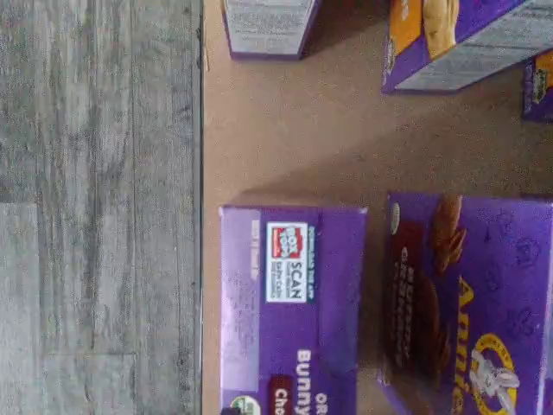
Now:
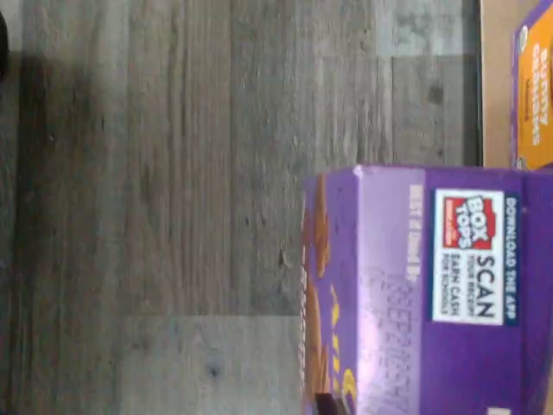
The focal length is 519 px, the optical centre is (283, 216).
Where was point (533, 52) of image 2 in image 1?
out of view
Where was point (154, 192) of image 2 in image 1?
out of view
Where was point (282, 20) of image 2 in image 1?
out of view
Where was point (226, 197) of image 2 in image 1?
out of view
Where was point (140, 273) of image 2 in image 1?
out of view
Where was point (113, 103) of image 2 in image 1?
out of view
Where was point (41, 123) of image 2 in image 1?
out of view
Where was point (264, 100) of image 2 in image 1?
out of view
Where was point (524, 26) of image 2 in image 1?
out of view
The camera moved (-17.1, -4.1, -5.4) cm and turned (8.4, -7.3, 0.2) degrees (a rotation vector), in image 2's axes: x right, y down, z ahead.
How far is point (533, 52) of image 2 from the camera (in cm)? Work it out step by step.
Same point in image 1: out of view, so can't triangulate
Estimated depth ≈ 37.6 cm
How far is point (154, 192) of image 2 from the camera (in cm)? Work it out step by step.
Same point in image 1: out of view, so can't triangulate
Estimated depth ≈ 51.3 cm
